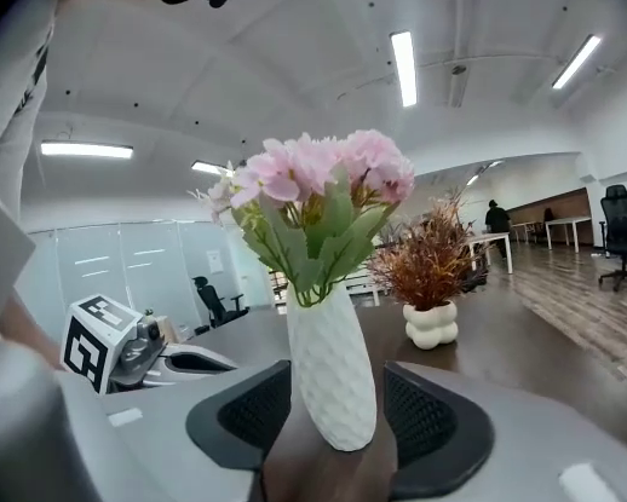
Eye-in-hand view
[request] By what amount is pixel (229, 136) deeper than pixel (409, 258)? A rough figure will do.
[reply] approximately 281 centimeters
[request] Distance of pixel (191, 342) from the lens? A rough figure will do.
[reply] approximately 70 centimeters
[request] Which of pixel (288, 122) and the white vase at (329, 368) is the camera farther from?
[reply] pixel (288, 122)
[request] closest to cam between pixel (349, 347) and pixel (265, 132)?
[reply] pixel (349, 347)
